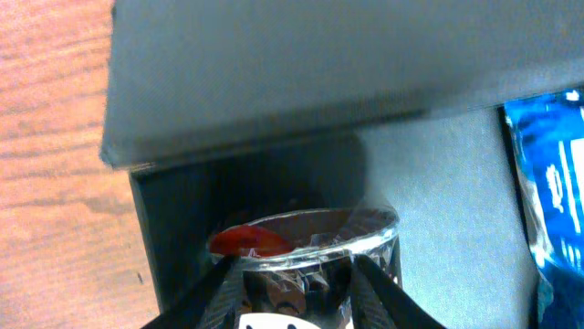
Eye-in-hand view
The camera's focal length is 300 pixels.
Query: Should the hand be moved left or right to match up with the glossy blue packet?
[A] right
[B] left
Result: A
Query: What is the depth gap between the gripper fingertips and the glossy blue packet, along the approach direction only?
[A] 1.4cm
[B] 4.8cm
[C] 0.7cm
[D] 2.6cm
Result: B
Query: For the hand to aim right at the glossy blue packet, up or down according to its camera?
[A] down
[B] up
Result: B
